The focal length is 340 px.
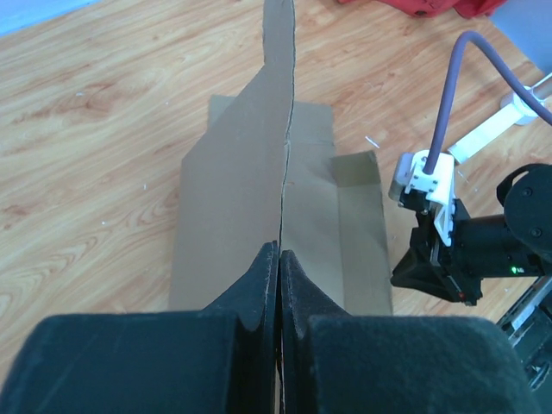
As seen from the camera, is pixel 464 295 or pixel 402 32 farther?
pixel 402 32

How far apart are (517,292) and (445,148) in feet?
0.747

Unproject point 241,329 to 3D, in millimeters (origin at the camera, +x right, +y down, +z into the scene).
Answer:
(-5, 14, 40)

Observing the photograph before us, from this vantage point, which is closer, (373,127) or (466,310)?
(466,310)

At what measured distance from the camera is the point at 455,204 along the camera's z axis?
31.5 centimetres

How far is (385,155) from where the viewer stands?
49.4 cm

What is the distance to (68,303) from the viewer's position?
0.368 meters

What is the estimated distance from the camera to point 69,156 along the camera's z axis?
16.49 inches

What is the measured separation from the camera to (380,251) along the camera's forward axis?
0.445 metres

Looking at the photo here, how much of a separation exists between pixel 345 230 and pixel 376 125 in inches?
6.97

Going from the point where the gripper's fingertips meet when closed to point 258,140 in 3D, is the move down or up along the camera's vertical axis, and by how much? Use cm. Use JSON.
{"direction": "up", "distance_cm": 5.9}

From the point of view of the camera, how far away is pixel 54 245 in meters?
0.384

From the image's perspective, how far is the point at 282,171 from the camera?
151 mm

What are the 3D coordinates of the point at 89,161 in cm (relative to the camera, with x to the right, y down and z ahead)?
(-24.2, -6.1, 42.0)

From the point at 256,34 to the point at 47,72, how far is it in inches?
11.81

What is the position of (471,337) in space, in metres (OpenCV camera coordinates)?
(0.019, 0.013, 0.033)

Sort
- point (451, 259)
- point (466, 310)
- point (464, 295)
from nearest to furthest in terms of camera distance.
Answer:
point (451, 259) → point (464, 295) → point (466, 310)

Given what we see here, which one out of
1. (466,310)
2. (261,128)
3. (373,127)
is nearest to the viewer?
(261,128)

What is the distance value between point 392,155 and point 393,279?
194 millimetres

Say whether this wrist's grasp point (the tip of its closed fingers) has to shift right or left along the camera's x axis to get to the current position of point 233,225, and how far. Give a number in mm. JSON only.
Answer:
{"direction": "left", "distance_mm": 30}

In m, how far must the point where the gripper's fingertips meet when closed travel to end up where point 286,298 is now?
0.062

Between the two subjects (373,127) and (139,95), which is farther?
(373,127)

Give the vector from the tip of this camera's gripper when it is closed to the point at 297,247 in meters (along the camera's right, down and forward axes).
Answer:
(0.021, 0.030, 0.279)

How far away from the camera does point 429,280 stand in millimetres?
349

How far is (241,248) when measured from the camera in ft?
0.648

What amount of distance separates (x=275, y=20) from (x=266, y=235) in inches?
5.08

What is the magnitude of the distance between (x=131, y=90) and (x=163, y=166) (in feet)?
0.410
